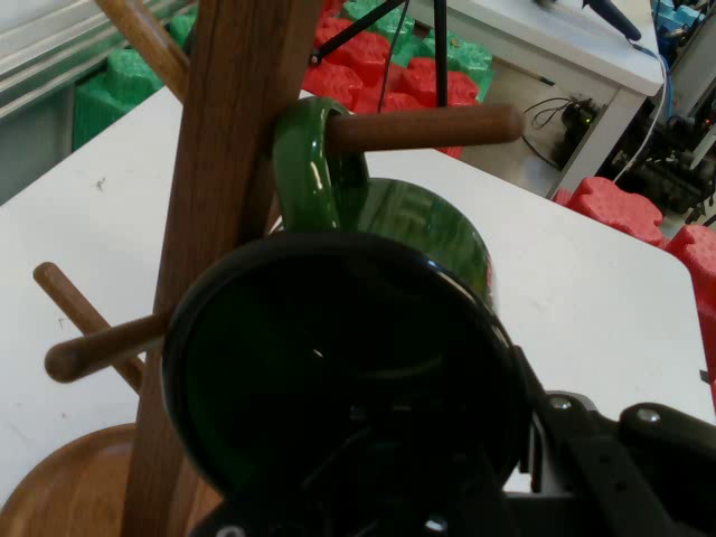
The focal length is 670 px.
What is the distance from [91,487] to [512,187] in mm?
572

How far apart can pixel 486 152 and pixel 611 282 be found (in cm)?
148.1

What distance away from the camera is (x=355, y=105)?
985 mm

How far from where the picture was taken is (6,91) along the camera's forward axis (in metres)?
0.67

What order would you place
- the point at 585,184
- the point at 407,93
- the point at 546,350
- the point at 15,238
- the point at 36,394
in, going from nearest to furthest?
the point at 36,394
the point at 15,238
the point at 546,350
the point at 585,184
the point at 407,93

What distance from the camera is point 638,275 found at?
728 mm

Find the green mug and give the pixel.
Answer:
[336, 368]

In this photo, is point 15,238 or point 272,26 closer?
point 272,26

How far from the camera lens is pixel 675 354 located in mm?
642

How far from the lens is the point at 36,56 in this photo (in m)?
0.69

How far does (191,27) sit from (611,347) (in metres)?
0.68

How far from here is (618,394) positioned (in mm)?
575

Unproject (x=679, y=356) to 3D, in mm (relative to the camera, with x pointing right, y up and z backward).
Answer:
(302, -83, -643)

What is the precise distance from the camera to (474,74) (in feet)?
3.82

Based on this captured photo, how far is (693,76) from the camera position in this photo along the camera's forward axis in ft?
6.80

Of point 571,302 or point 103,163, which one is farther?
point 571,302

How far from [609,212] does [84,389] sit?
71.9cm

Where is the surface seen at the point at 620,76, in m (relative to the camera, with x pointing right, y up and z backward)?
(0.471, 0.346, -1.229)
